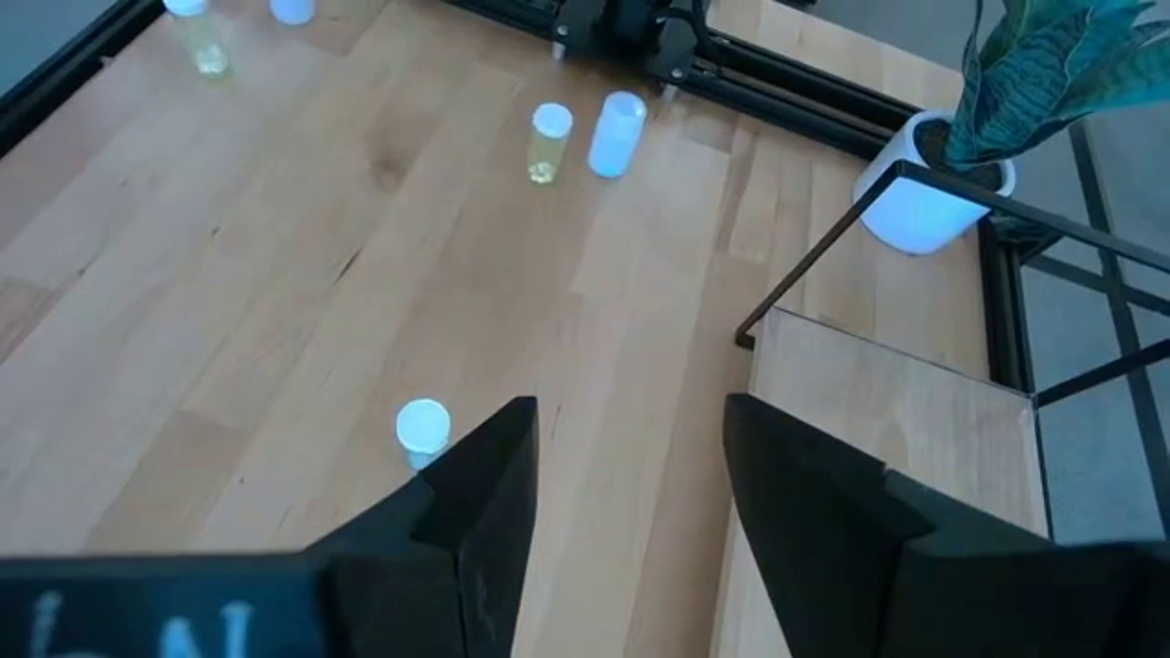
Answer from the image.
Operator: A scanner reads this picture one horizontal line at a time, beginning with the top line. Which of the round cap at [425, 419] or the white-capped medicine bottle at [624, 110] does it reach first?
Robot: the white-capped medicine bottle
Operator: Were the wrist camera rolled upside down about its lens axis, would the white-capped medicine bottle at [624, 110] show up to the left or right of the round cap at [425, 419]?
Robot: left
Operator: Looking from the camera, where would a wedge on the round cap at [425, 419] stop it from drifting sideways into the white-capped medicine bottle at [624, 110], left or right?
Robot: right
